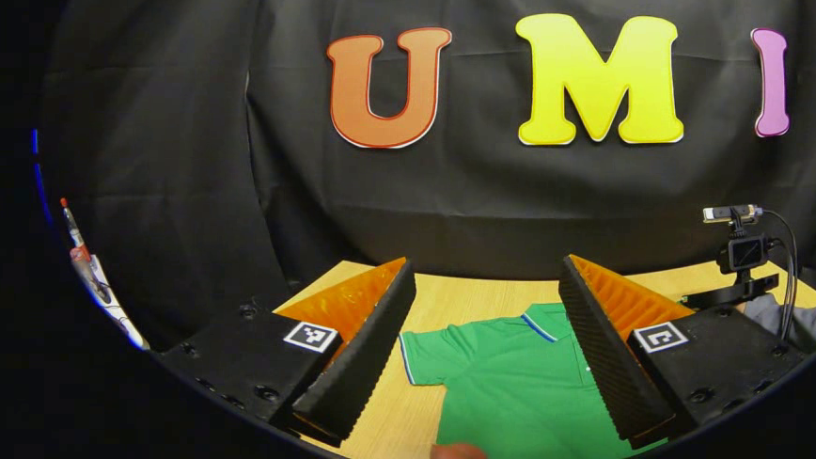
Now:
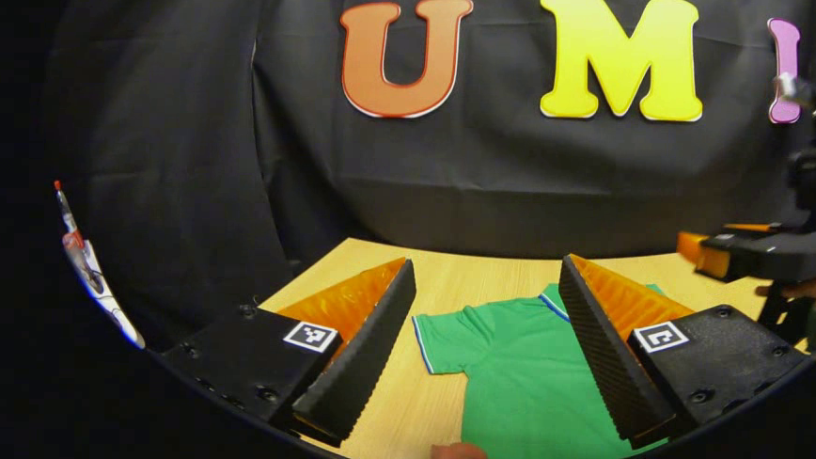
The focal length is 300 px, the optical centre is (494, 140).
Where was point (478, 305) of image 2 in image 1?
[462, 323]
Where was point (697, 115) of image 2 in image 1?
[677, 136]
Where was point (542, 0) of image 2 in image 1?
[518, 28]
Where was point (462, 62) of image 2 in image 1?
[443, 93]
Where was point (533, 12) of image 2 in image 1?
[510, 41]
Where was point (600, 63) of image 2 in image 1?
[576, 90]
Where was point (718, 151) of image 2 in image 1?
[701, 171]
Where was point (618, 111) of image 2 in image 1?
[596, 137]
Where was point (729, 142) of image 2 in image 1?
[712, 160]
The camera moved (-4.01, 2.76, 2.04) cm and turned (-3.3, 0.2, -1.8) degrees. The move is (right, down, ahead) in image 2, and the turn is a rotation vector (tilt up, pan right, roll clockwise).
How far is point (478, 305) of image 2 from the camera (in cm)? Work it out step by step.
In image 1: (462, 323)
Lens distortion: too large to triangulate
Depth ≈ 41.7 cm
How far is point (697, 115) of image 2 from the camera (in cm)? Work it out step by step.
In image 1: (677, 136)
Lens distortion: too large to triangulate
Depth ≈ 49.8 cm
